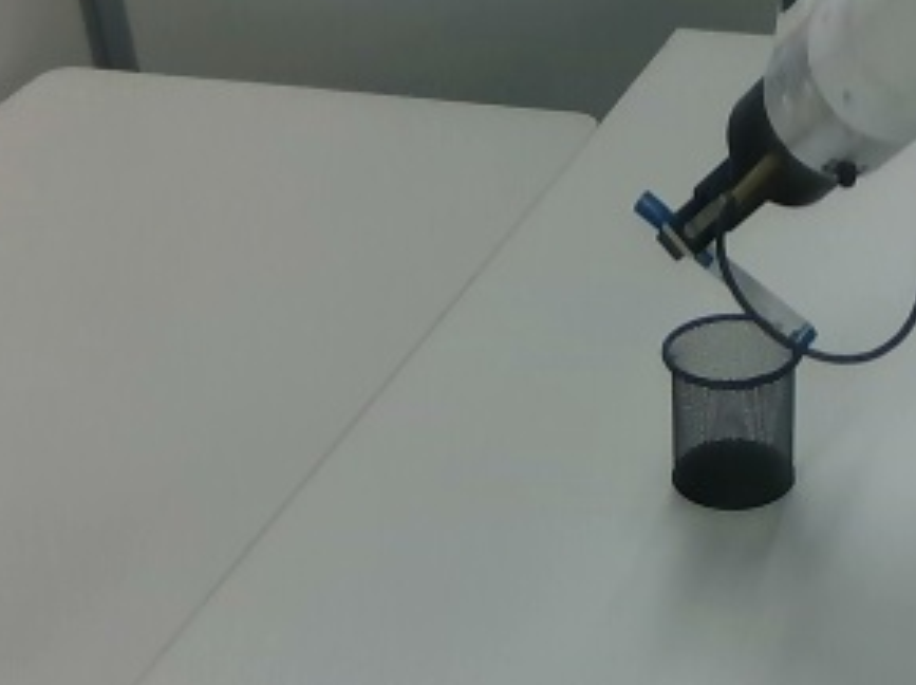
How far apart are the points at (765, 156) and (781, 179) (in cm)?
1.6
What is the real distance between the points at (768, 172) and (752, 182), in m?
0.015
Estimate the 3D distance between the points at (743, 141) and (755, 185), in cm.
2.7
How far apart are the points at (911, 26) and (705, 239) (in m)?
0.212
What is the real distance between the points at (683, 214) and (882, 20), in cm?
19.8
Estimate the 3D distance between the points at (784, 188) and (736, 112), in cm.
5.1
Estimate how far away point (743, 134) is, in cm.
108.0
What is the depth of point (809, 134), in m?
1.028
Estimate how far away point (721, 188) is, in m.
1.110
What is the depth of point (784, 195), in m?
1.091
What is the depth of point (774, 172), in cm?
107.7
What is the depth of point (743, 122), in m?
1.080
